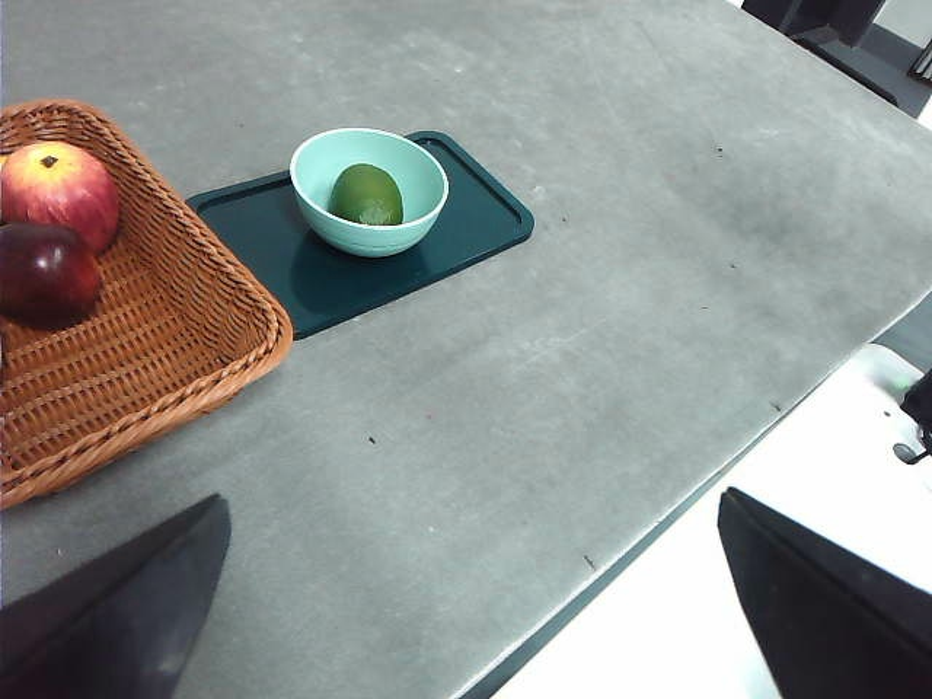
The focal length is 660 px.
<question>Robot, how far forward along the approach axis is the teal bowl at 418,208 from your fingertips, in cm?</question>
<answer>Roughly 44.1 centimeters</answer>
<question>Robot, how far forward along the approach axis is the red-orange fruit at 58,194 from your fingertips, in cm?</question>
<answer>Roughly 31.9 centimeters</answer>
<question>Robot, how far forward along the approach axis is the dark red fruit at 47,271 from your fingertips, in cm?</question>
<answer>Roughly 27.6 centimeters</answer>
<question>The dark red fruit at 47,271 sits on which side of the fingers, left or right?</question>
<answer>Left</answer>
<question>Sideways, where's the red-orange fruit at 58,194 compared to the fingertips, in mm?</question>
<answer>263 millimeters left</answer>
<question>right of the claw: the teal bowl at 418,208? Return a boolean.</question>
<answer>False</answer>
